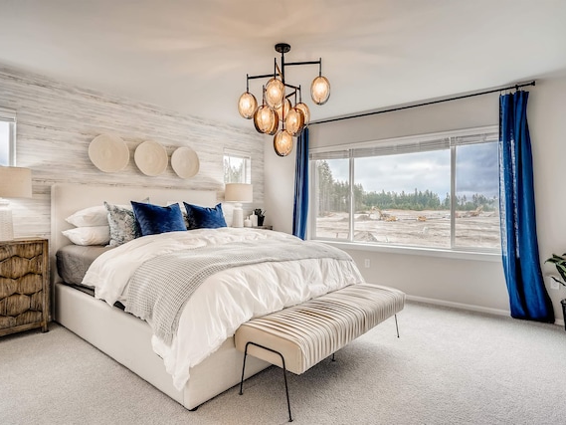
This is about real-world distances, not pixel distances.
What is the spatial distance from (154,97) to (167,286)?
2802 mm

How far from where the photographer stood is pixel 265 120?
271 cm

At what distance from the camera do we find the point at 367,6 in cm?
225

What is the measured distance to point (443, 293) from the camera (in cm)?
418

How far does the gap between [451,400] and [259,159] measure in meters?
4.60

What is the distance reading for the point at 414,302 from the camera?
4.33 metres

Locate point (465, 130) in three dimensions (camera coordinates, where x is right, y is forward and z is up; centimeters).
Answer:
(213, 403, 95)

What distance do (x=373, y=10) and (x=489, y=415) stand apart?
2.59 meters

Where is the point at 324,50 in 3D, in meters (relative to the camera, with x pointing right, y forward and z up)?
(0.35, 2.90, 1.35)

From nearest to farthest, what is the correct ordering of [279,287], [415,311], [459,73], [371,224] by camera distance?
[279,287], [459,73], [415,311], [371,224]

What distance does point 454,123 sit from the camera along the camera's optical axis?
410 centimetres

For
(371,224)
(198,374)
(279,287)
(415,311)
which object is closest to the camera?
(198,374)

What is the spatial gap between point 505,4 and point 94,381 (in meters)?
3.67

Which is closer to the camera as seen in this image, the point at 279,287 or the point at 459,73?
the point at 279,287

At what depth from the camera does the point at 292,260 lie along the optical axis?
279 centimetres

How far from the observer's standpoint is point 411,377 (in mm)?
2405

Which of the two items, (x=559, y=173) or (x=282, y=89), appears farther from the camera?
(x=559, y=173)

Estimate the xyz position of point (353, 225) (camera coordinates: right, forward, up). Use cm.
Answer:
(105, 515, -19)

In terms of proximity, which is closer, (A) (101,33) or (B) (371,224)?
(A) (101,33)

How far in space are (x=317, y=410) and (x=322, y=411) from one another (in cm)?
3

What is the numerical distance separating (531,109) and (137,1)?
149 inches

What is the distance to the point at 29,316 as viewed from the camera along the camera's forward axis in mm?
3174

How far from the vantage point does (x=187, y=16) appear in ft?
7.87
